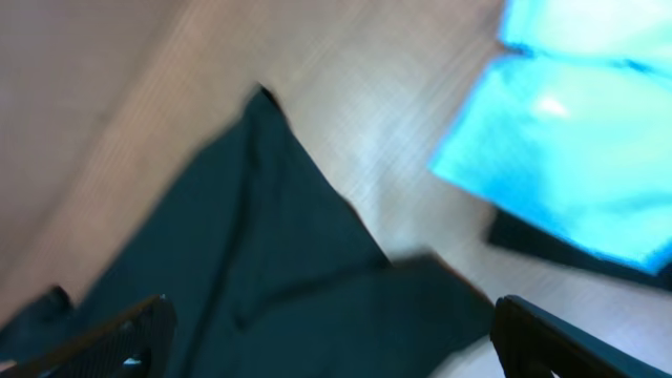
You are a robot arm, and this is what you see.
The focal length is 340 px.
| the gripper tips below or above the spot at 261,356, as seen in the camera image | Above |
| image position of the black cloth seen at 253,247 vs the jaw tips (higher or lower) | Higher |
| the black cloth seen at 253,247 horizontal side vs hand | Left |
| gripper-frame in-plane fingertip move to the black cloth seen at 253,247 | 9 centimetres left; 14 centimetres down |
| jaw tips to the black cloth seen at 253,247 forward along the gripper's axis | 23 centimetres |
